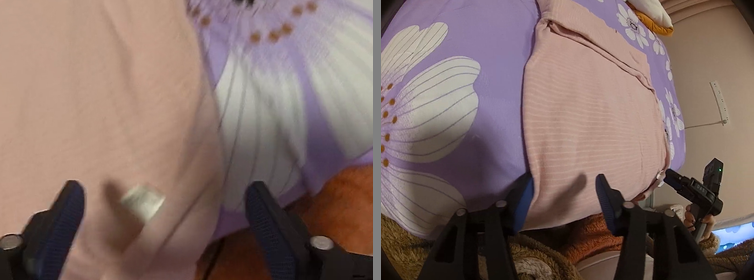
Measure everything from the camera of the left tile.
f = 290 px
[request] Set the gripper width for the small white label located at (142,201): how wide is it?
[reply] 17 mm.
[request] camera to the small white label located at (142,201) distance pls
[reply] 133 mm.
